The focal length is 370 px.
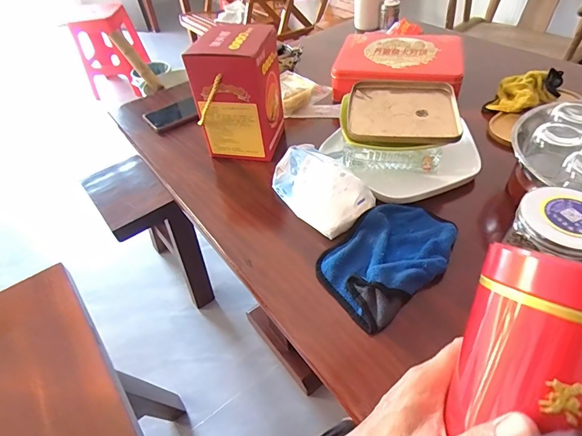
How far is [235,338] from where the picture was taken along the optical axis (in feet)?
3.684

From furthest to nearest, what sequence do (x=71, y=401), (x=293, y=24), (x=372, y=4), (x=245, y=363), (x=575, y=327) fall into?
(x=293, y=24)
(x=245, y=363)
(x=372, y=4)
(x=71, y=401)
(x=575, y=327)

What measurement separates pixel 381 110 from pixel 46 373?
26.10 inches

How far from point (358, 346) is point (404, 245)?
141 millimetres

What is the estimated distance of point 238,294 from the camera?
117.9cm

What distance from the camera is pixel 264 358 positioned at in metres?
1.069

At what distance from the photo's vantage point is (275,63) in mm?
520

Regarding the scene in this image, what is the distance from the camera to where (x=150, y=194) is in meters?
0.885

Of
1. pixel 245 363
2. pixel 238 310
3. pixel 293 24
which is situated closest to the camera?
pixel 245 363

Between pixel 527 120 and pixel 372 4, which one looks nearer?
pixel 527 120

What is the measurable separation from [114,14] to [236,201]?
3.481 feet

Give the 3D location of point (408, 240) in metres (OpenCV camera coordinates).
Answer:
(0.146, 0.027, 0.458)

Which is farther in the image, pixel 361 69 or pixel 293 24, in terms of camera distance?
pixel 293 24

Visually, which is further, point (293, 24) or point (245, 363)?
point (293, 24)

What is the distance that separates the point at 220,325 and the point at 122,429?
54.8cm

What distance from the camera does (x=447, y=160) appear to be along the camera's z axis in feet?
1.790

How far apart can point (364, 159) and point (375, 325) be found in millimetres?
243

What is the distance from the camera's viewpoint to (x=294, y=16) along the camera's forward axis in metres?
1.551

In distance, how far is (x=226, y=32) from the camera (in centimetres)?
47.9

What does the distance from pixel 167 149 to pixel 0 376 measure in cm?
43.9

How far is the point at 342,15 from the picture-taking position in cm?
151.0

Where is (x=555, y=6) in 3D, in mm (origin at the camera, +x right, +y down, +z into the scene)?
(809, -648, 1130)

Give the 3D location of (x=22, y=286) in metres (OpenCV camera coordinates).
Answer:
(-0.503, 0.128, 0.694)
